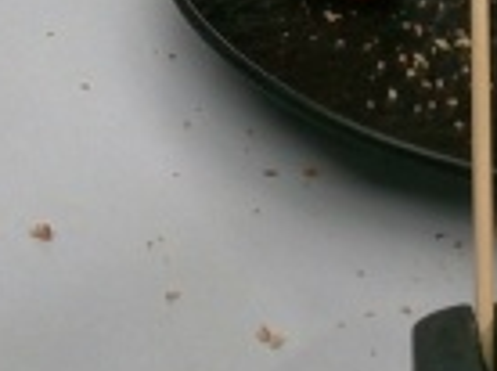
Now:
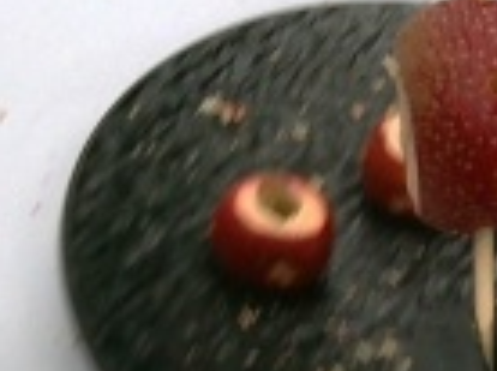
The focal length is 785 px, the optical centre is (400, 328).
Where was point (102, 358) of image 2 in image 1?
[209, 26]
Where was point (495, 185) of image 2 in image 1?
moved
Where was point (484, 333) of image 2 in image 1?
on the gripper
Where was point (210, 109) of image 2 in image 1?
out of view
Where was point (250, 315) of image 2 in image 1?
[333, 16]
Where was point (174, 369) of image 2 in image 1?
[273, 42]
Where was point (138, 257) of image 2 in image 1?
out of view
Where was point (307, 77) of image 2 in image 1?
out of view
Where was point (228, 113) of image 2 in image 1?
out of view
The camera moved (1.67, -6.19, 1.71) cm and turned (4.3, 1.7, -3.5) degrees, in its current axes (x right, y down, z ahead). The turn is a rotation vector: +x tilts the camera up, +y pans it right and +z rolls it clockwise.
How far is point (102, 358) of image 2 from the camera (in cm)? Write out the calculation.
In image 1: (209, 26)
Lens distortion: small
With the camera's turn undone = (209, 26) rotated by (-4.3, -1.7, 3.5) degrees = (206, 78)
Disparity in y = 78 - 358 = -280 px
Pixels from centre = 78 - 328 = -250 px
Depth = (focal length × move down - pixels from centre × move ahead) / disparity = (785 × (-6.19) - (-250) × 1.71) / (-280) = (-4859.15 - (-427.5)) / (-280) = -4431.65 / (-280) = 15.8 cm
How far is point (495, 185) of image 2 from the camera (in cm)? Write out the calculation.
In image 1: it moved, so can't triangulate
Estimated depth ≈ 8.2 cm
